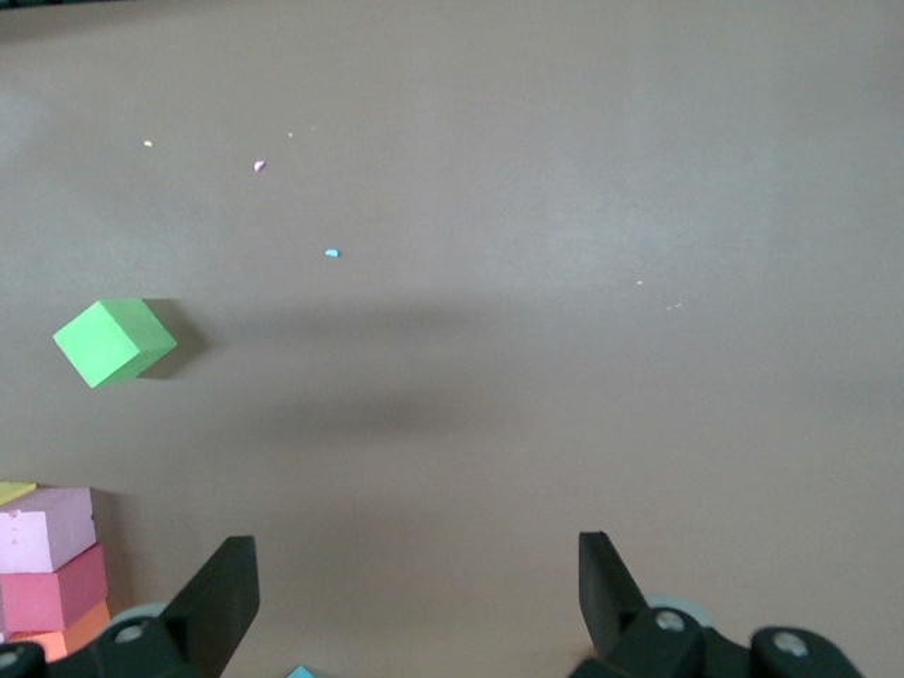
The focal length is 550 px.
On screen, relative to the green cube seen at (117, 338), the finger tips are lower.
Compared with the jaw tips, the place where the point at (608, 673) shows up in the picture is lower.
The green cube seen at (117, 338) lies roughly 436 mm from the fingertips.
